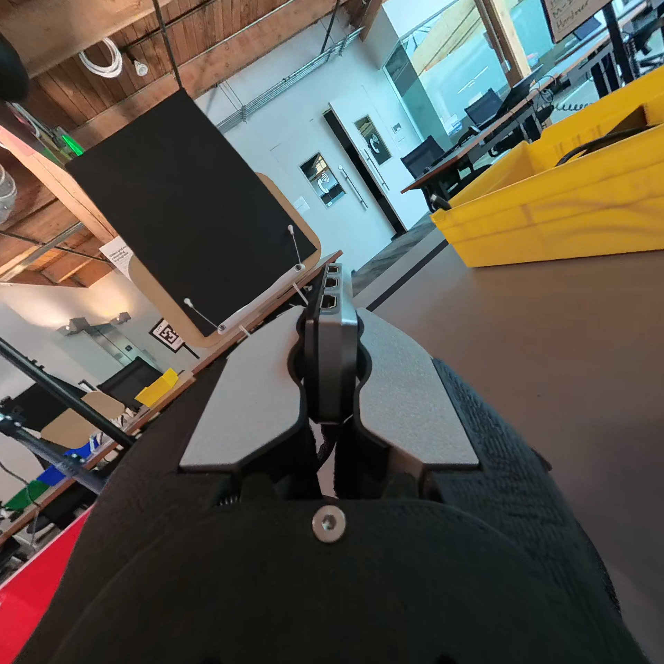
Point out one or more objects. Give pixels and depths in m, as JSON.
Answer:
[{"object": "switch", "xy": [331, 359], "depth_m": 0.092}, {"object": "yellow bin", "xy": [556, 215], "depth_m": 0.279}]

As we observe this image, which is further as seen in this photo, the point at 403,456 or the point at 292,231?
the point at 292,231

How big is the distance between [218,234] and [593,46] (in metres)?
3.53

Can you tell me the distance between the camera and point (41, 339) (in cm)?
386.4

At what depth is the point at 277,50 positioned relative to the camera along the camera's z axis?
417.8 cm

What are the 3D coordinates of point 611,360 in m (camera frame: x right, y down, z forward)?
(0.190, 0.020, 0.190)

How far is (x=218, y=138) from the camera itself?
57.4 centimetres

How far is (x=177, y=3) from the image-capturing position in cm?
275.5

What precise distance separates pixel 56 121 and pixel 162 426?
465.3 cm

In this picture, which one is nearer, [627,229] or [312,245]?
[627,229]

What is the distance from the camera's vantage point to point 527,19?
3.98m

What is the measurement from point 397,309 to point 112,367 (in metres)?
5.65

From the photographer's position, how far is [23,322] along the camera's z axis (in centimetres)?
378.5

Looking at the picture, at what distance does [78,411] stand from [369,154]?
5.12 meters

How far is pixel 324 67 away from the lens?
4.50 meters

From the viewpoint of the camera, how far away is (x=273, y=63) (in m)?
4.18

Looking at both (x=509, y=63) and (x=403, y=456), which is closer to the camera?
(x=403, y=456)

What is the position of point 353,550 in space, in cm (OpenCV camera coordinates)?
(0.4, 3.6, 4.6)
